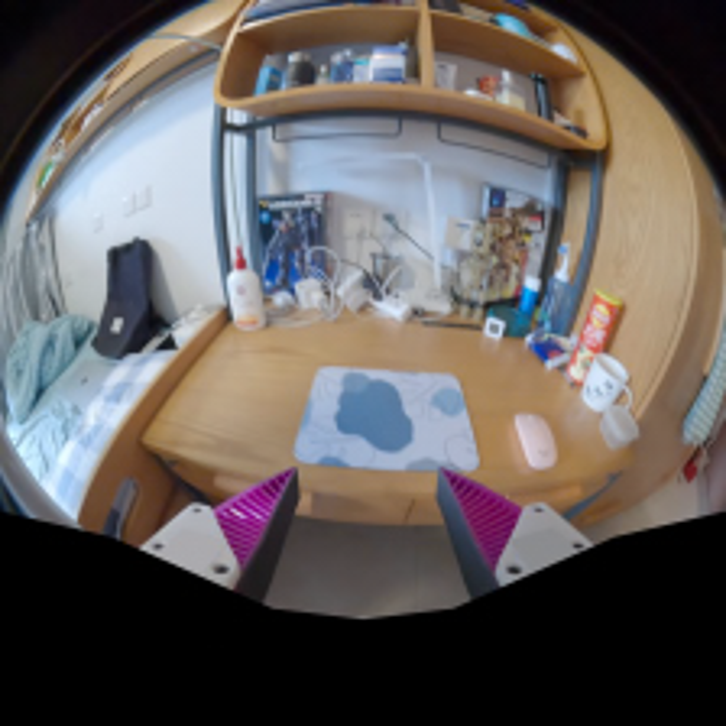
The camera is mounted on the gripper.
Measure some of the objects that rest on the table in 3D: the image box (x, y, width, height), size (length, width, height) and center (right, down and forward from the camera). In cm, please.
pink computer mouse: [515, 415, 42, 55], [10.2, 6.3, 2.3], [27.2, 12.5, 37.4] cm

